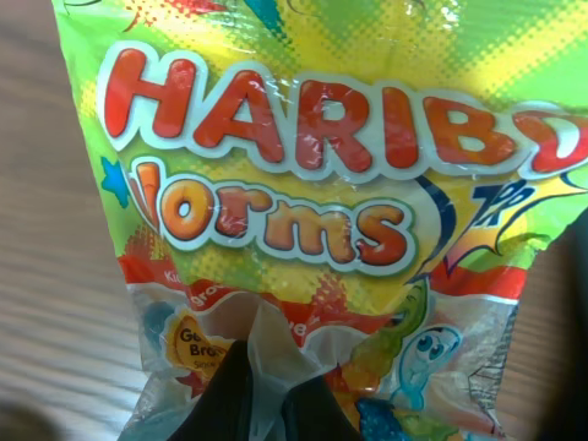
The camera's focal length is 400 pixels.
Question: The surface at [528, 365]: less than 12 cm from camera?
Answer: No.

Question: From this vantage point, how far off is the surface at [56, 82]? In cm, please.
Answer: Roughly 23.7 cm.

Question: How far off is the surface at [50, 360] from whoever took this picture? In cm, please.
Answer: Roughly 22.4 cm.

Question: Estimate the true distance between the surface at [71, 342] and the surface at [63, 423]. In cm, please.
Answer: Roughly 4.7 cm.

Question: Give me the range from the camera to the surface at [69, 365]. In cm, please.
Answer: Roughly 22.5 cm.

